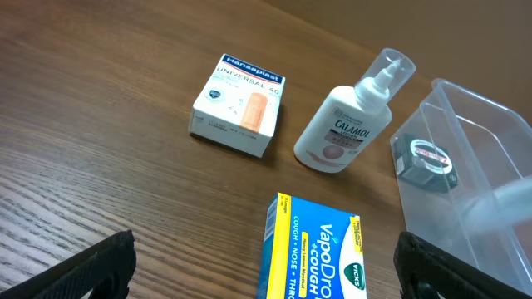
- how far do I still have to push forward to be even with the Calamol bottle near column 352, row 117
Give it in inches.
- 6.2 inches.
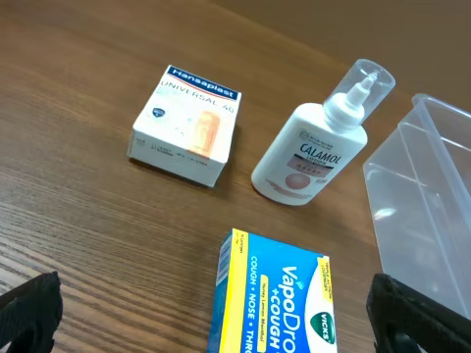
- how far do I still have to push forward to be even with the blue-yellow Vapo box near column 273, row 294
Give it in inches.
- 3.2 inches.
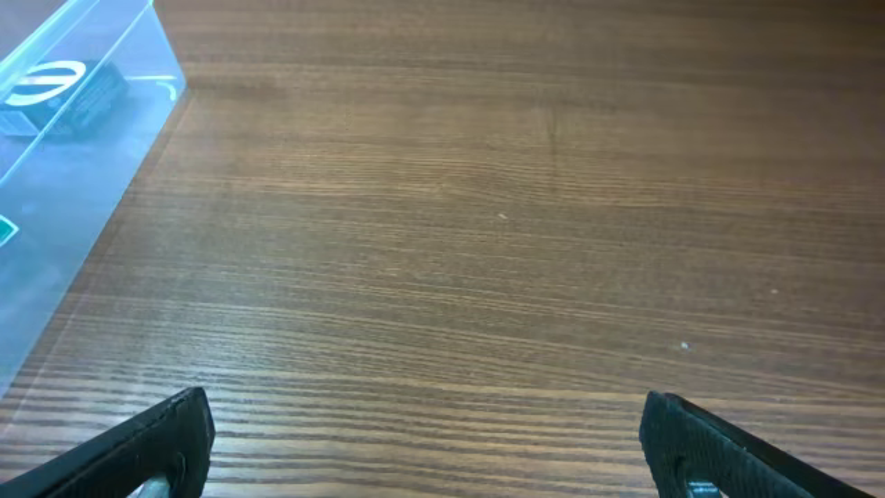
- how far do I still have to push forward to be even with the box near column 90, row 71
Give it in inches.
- 7.8 inches.
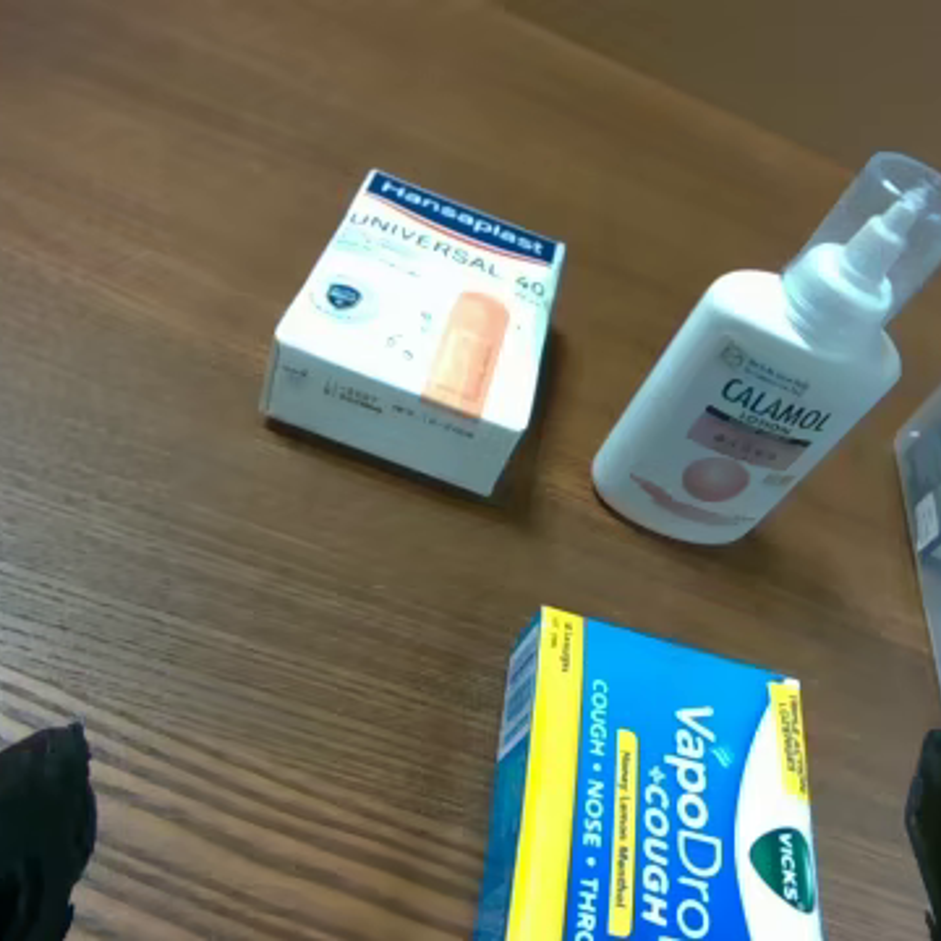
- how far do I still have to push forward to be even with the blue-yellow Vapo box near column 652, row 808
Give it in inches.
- 3.0 inches.
